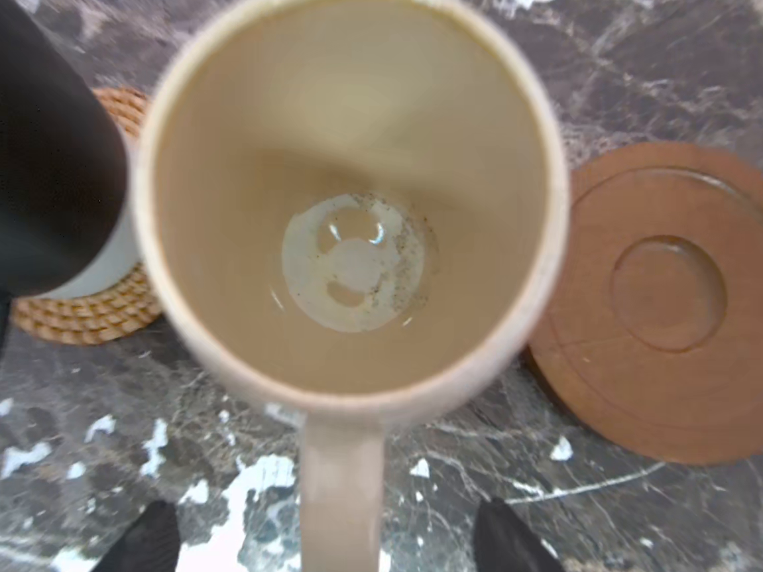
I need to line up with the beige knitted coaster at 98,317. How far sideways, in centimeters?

That's 9.0cm to the left.

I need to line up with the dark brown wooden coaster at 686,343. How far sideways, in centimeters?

That's 13.4cm to the right.

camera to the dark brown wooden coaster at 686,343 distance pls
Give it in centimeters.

Close to 16.2cm.

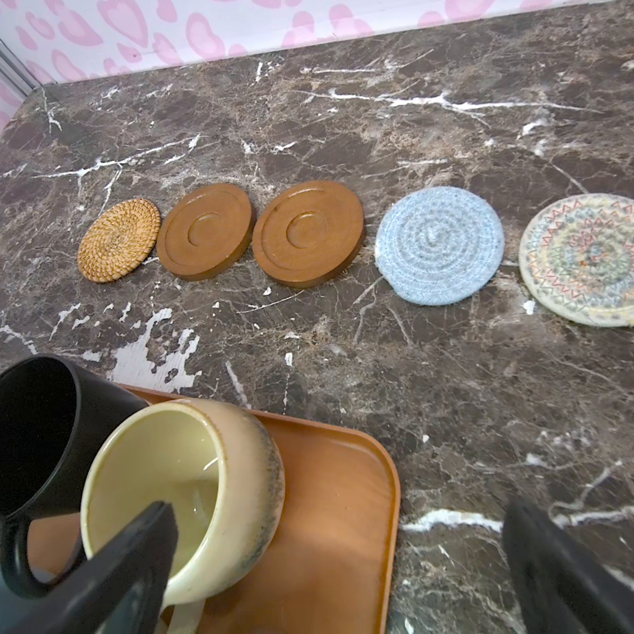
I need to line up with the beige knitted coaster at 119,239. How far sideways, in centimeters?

That's 24.1cm to the left.

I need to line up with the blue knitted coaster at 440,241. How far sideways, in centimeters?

That's 9.0cm to the right.

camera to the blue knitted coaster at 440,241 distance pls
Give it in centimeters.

Close to 29.7cm.

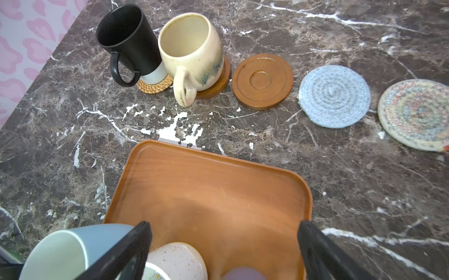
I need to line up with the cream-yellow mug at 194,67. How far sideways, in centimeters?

That's 3.9cm to the left.

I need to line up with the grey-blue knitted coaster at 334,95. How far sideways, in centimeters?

That's 18.4cm to the right.

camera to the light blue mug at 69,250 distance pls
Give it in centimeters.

Close to 19.0cm.

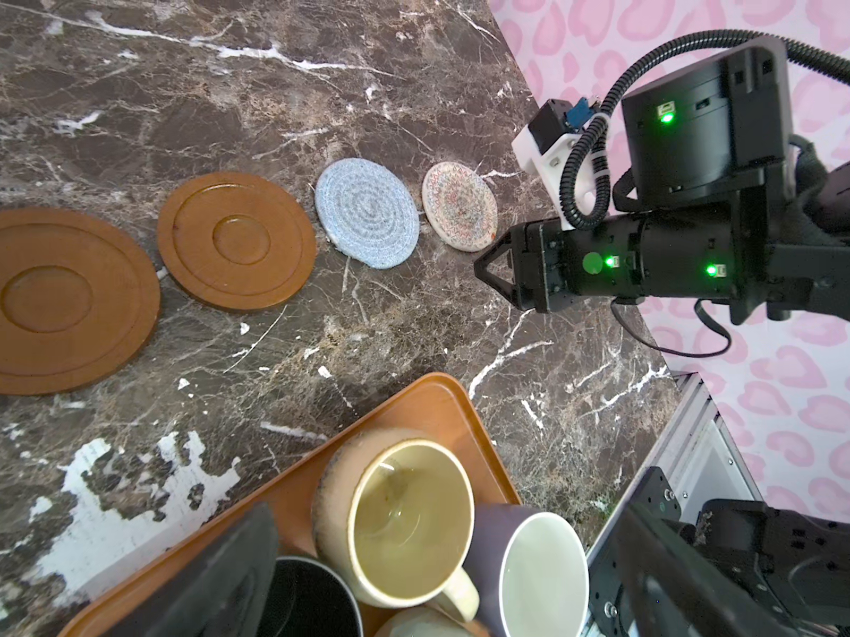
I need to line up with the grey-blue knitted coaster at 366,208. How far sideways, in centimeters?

That's 7.1cm to the left.

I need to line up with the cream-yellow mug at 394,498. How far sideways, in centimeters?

That's 3.7cm to the left.

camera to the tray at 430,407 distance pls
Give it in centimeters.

Close to 33.5cm.

